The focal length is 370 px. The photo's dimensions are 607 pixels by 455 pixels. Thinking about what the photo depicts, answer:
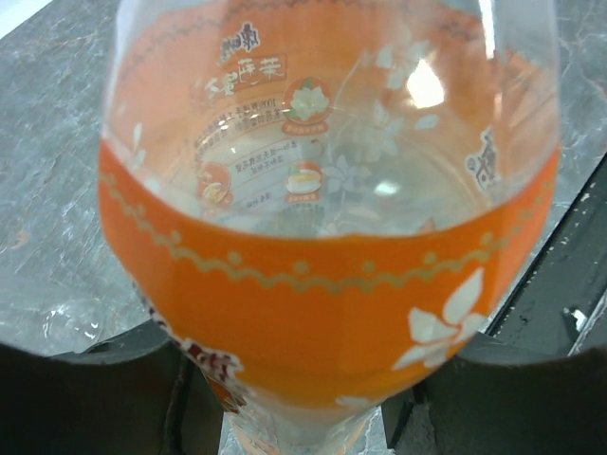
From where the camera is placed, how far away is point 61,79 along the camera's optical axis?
476 millimetres

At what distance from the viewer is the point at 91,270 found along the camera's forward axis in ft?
1.28

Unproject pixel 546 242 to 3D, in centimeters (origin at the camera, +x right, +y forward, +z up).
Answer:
(24.4, 37.8, -1.3)

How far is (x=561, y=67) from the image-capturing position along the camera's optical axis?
445mm

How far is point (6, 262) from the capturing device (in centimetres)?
39.7

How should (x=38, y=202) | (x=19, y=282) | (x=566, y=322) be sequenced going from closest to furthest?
1. (x=566, y=322)
2. (x=19, y=282)
3. (x=38, y=202)

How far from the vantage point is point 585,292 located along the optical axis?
356 mm

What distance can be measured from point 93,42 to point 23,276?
31.9cm

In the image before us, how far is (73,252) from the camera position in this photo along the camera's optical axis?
1.303 feet

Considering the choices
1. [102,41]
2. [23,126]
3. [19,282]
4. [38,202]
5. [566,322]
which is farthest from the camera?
[102,41]

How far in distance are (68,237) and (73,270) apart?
39 mm

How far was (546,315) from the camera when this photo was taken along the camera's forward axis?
1.154 feet

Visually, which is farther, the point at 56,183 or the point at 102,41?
the point at 102,41

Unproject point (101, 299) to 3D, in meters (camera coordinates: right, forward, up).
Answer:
(-0.214, 0.379, -0.072)

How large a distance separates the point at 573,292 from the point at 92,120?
56.6 cm

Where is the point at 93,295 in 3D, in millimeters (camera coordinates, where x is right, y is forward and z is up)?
(-223, 381, -68)

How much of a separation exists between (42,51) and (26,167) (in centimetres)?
17.6

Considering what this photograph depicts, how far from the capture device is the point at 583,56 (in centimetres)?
44.8

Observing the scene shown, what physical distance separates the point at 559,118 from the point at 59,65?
625mm

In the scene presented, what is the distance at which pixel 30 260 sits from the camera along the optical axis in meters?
0.40

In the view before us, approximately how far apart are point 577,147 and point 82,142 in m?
0.57

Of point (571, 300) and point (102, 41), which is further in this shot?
point (102, 41)

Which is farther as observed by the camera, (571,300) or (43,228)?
(43,228)
